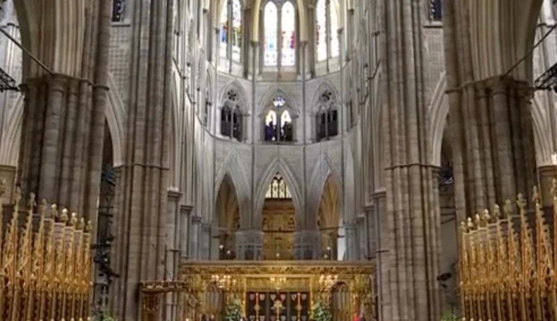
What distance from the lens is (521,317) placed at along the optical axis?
9.29 m

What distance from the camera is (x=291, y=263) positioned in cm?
2336

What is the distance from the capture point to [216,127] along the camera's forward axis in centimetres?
3533

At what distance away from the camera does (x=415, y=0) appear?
19605 mm

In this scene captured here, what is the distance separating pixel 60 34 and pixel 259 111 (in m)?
23.1

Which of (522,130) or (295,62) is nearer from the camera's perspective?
(522,130)

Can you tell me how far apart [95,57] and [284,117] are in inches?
912

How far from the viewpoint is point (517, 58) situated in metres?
15.0

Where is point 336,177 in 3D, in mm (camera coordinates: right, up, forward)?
(2990, -854, 35271)

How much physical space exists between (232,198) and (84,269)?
26.6 metres

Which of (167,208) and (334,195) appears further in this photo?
(334,195)

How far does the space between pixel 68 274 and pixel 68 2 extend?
252 inches

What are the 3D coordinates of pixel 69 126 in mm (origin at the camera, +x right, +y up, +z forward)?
(-4279, 707, 13884)

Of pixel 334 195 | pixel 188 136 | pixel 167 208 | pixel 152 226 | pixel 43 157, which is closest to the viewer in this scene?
pixel 43 157

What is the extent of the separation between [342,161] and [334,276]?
12.2m

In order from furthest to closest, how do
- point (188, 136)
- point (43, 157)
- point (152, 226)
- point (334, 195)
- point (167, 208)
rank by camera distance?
1. point (334, 195)
2. point (188, 136)
3. point (167, 208)
4. point (152, 226)
5. point (43, 157)

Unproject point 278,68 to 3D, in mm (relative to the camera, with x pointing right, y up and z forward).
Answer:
(-20, 5207, 37925)

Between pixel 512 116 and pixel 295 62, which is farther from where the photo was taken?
pixel 295 62

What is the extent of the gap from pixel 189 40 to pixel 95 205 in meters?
15.7

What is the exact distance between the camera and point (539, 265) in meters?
8.50

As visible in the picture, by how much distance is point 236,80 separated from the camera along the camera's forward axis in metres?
36.8

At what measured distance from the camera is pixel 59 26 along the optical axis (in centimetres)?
1437

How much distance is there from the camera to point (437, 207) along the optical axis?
18.7 metres
